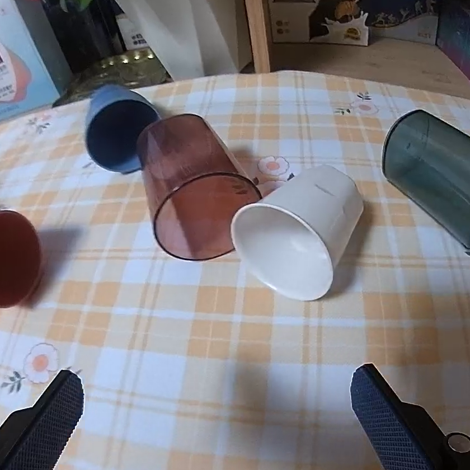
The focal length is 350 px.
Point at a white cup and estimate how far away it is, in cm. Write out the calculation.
Pixel: (292, 236)
Endpoints: (267, 285), (318, 167)
Apparent span = sqrt((318 - 267)^2 + (285 - 167)^2) = 129 px
Real span ≈ 8.0 cm
Depth = focal length * real span / apparent span = 350 * 8.0 / 129 = 21.7 cm
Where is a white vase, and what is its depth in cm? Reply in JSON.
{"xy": [189, 16], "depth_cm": 32.0}
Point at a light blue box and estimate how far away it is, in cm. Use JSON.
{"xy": [0, 67], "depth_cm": 44.1}
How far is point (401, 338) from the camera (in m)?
0.18
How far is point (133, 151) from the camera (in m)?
0.31
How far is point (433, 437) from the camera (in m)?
0.07
